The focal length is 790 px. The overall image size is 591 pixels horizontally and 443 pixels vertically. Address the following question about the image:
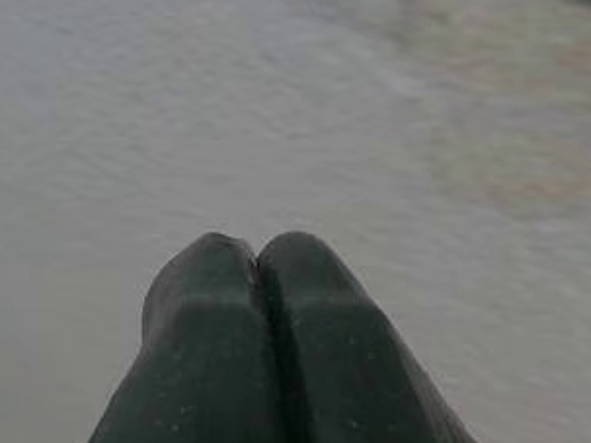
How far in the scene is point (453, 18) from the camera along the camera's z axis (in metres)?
0.19

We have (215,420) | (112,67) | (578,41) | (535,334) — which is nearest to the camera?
(215,420)

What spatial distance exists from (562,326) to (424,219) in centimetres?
4.2

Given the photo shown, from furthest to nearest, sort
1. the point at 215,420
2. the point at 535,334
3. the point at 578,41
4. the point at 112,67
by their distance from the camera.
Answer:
the point at 112,67, the point at 535,334, the point at 578,41, the point at 215,420

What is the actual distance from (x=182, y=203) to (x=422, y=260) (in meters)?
0.08

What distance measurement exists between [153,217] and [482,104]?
116 mm

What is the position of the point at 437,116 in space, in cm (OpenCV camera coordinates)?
(3.3, -2.5, 19.7)

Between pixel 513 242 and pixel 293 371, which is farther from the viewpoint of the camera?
pixel 513 242

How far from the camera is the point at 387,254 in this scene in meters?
0.22

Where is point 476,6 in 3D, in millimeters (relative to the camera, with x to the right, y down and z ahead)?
(39, -48, 182)

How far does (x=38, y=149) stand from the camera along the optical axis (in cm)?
27.5

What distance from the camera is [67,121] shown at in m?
0.26

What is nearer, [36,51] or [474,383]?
[474,383]

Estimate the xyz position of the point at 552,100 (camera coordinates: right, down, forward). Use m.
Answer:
(0.056, -0.027, 0.183)

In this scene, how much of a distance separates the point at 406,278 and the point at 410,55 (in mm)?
60

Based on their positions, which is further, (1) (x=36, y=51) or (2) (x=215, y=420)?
(1) (x=36, y=51)

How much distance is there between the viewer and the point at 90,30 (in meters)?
0.24

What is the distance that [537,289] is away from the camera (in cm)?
20.2

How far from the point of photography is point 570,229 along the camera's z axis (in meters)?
0.19

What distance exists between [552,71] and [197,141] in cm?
10.2

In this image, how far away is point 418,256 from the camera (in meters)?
0.21

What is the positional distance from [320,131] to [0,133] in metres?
0.14

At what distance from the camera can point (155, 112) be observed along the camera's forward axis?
0.24m
